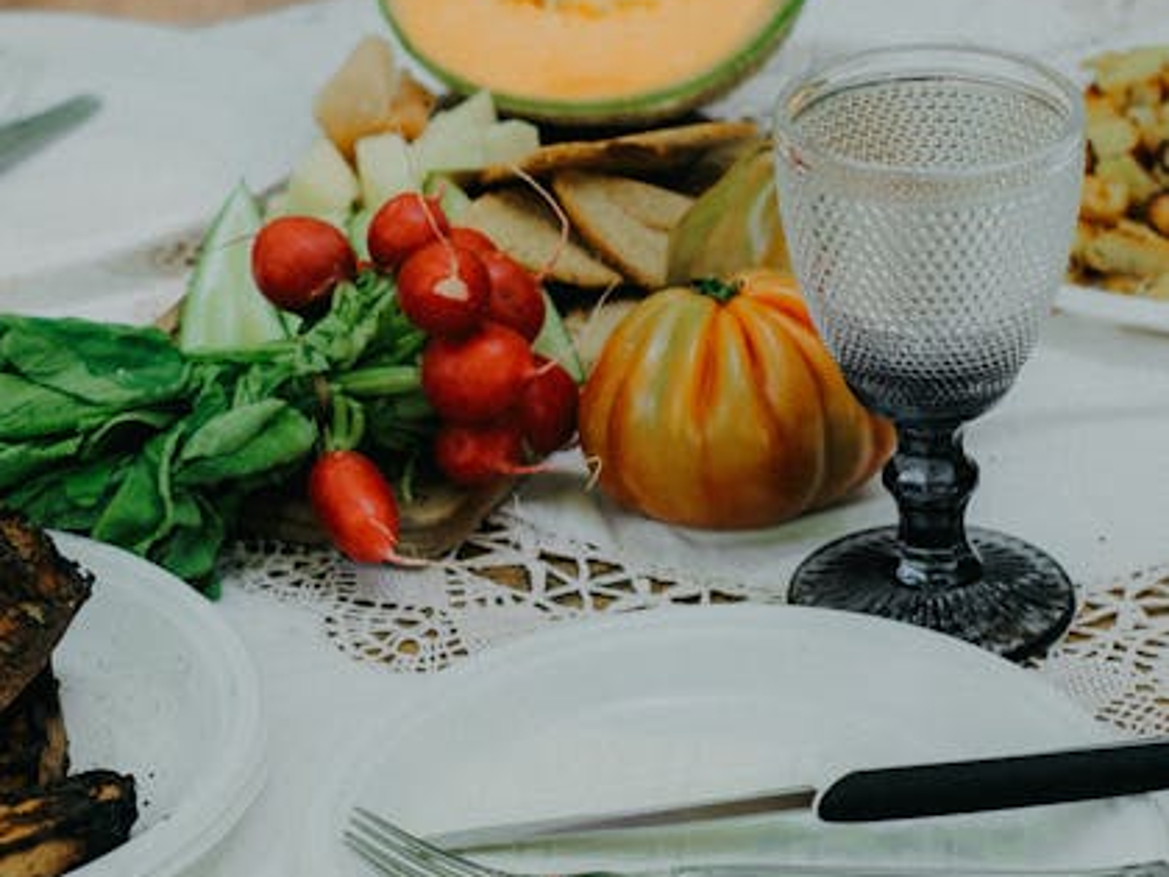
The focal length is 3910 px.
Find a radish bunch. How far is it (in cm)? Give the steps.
Pixel: (455, 354)
Edge pixels: (377, 212), (477, 483)
Span in pixels = sqrt((477 - 377)^2 + (483 - 212)^2) = 289 px
True span: about 8.8 cm
Depth = focal length * true span / span in pixels = 3910 * 8.8 / 289 = 119.1 cm
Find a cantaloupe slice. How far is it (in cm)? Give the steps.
Pixel: (583, 37)
Edge pixels: (393, 26), (772, 48)
Span in pixels = sqrt((772 - 393)^2 + (48 - 26)^2) = 380 px
True span: about 13.7 cm
Depth = focal length * true span / span in pixels = 3910 * 13.7 / 380 = 141.0 cm
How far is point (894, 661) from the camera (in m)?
1.078
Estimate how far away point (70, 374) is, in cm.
120.4
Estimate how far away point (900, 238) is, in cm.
108.6
